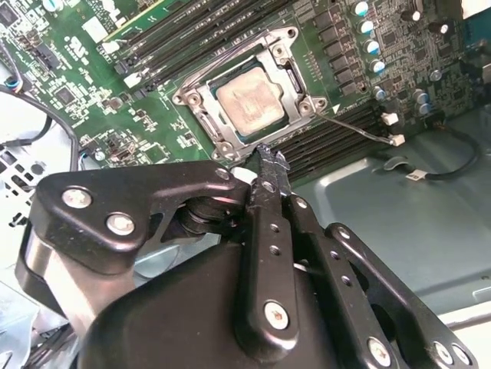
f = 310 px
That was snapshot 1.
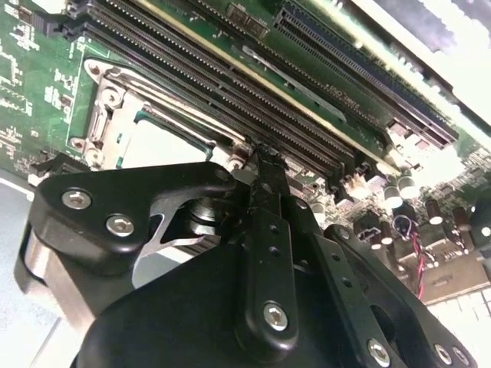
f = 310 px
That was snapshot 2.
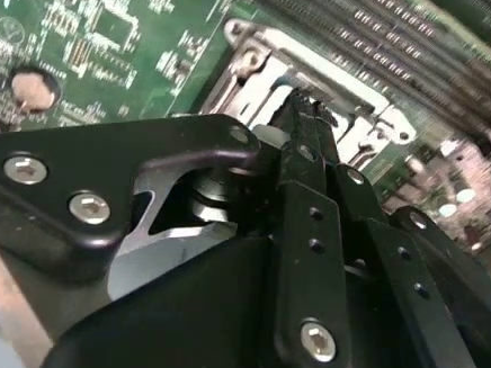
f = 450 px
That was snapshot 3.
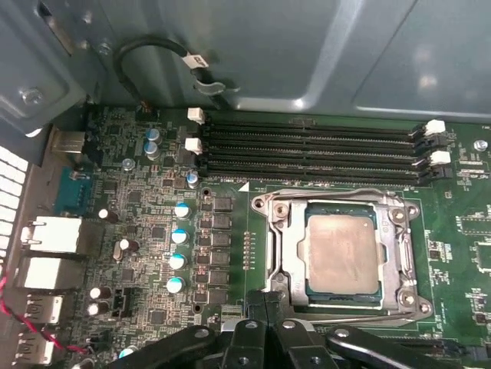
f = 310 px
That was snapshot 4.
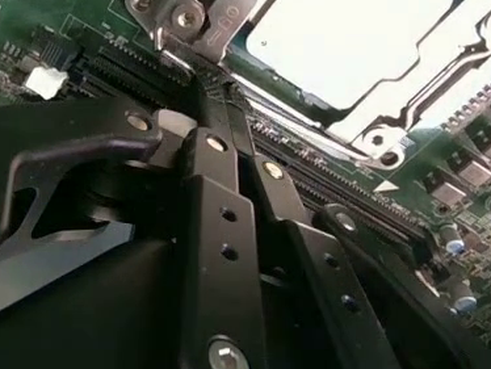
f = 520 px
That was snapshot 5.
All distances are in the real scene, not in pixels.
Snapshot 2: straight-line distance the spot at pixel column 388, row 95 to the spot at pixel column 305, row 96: 3.2 cm
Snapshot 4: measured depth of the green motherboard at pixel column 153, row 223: 17.9 cm
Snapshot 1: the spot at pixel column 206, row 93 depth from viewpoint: 22.2 cm
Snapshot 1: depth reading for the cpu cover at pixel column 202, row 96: 22.4 cm
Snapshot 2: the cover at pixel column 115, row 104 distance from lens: 14.6 cm
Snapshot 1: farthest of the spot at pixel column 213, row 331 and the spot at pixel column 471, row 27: The spot at pixel column 471, row 27
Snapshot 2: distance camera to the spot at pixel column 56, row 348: 17.2 cm
